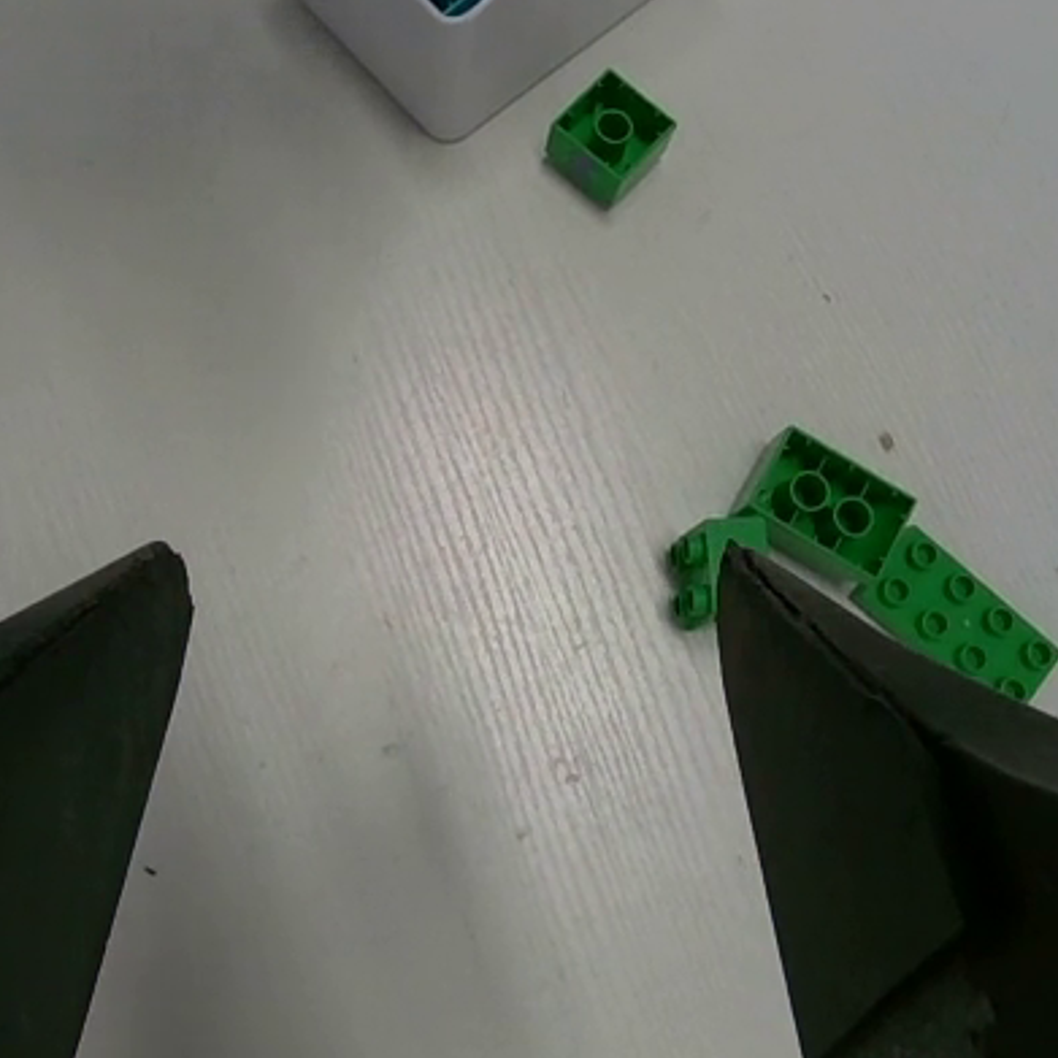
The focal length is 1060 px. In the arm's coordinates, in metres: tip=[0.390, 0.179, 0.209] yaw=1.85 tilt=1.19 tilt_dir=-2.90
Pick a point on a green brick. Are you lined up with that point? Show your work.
Green brick: at (924, 599)
Going straight down, the gripper lands at: (405, 684)
Gap right in the image ≈ 0.167 m
Gap up in the image ≈ 0.029 m
Image right, in the arm's axes = (cos(yaw), sin(yaw)) = (cos(1.85), sin(1.85)) = (-0.276, 0.961)
Image up, in the arm's axes = (-sin(yaw), cos(yaw)) = (-0.961, -0.276)
Move = gap right · image right + gap up · image up = 0.167 · (-0.276, 0.961) + 0.029 · (-0.961, -0.276) = (-0.074, 0.152) m
New position = tip + move = (0.390, 0.179) + (-0.074, 0.152) = (0.316, 0.331) m
Length of the move = √((-0.074)² + 0.152²) = 0.169 m
Lined up (within 0.02 m)? 0.169 ≥ 0.02, so no
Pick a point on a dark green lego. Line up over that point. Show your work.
Dark green lego: at (612, 133)
Going straight down, the gripper lands at: (405, 684)
Gap right in the image ≈ 0.066 m
Gap up in the image ≈ 0.191 m
Image right, in the arm's axes = (cos(yaw), sin(yaw)) = (cos(1.85), sin(1.85)) = (-0.276, 0.961)
Image up, in the arm's axes = (-sin(yaw), cos(yaw)) = (-0.961, -0.276)
Move = gap right · image right + gap up · image up = 0.066 · (-0.276, 0.961) + 0.191 · (-0.961, -0.276) = (-0.202, 0.011) m
New position = tip + move = (0.390, 0.179) + (-0.202, 0.011) = (0.188, 0.190) m
Length of the move = √((-0.202)² + 0.011²) = 0.202 m
Lined up already (within 0.02 m)? 0.202 ≥ 0.02, so no
